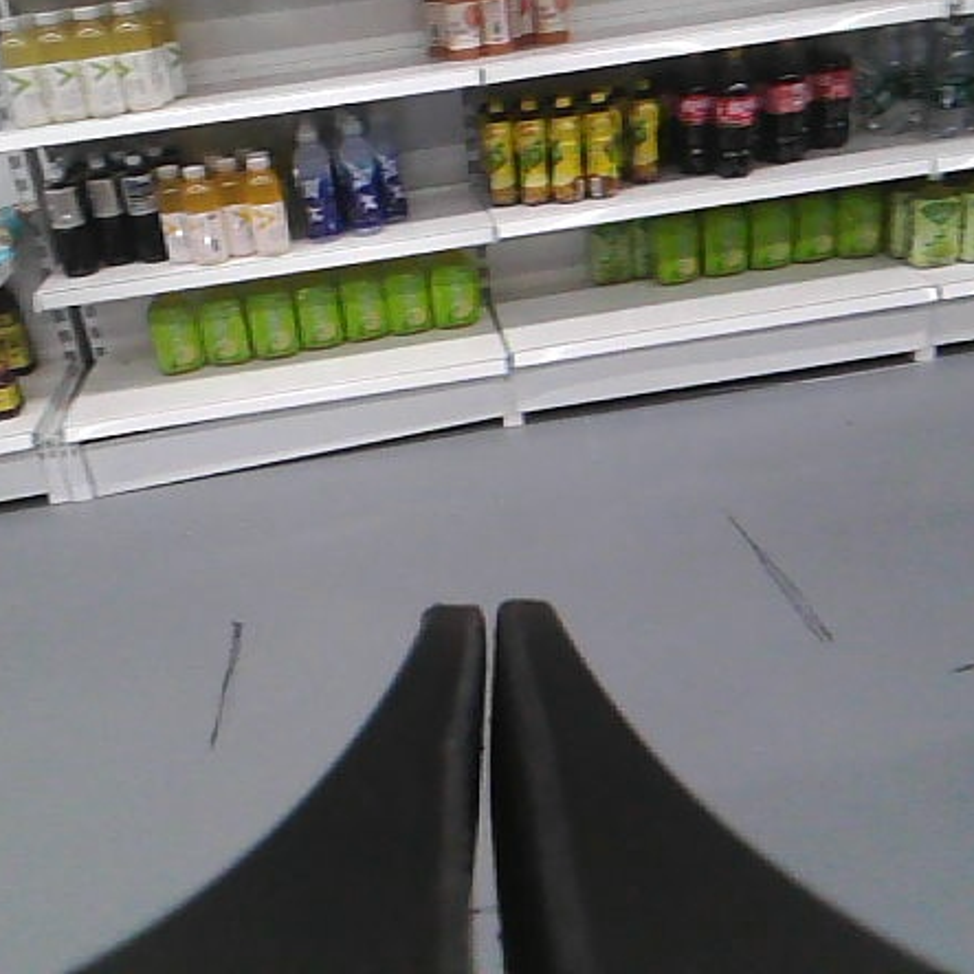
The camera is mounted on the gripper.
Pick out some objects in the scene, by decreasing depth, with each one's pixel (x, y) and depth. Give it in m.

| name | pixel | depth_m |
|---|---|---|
| green bottle | [814, 214] | 2.379 |
| green bottle | [724, 229] | 2.375 |
| green bottle | [770, 220] | 2.373 |
| white shelf | [634, 315] | 2.304 |
| green bottle | [172, 319] | 2.248 |
| white shelf | [119, 396] | 2.246 |
| dark soda bottle | [829, 67] | 2.231 |
| white shelf | [443, 218] | 2.227 |
| dark soda bottle | [786, 95] | 2.184 |
| dark soda bottle | [735, 100] | 2.144 |
| blue bottle | [313, 168] | 2.103 |
| pale yellow bottle | [227, 179] | 2.072 |
| pale yellow bottle | [93, 49] | 1.959 |
| pale yellow bottle | [60, 73] | 1.955 |

